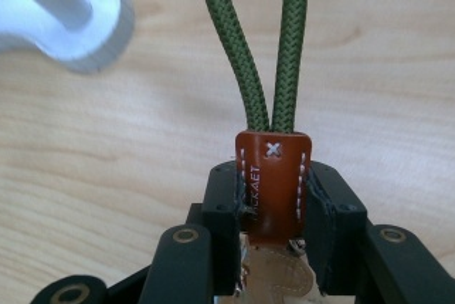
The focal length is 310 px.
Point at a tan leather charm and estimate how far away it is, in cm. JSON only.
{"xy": [272, 152], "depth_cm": 8.7}
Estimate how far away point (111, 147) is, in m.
0.180
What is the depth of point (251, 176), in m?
0.090
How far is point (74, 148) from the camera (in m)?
0.183
